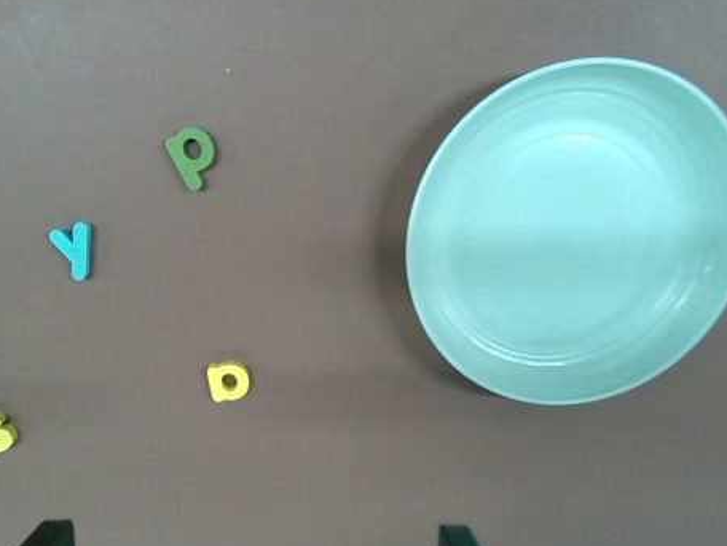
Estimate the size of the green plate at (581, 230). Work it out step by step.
Real size ≈ 19.7 cm
Edges: (449, 362), (710, 101)
Size in the image = √((710 − 449)² + (362 − 101)²) = 369 px
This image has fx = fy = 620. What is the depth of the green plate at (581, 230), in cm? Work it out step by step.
Distance = focal length × real size / size in the image = 620 × 19.7 / 369 = 33.1 cm
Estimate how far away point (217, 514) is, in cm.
42.7
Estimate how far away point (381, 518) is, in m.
0.429
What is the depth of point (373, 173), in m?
0.361
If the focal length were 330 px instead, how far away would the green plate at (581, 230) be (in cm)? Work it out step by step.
Distance = focal length × real size / size in the image = 330 × 19.7 / 369 = 17.6 cm
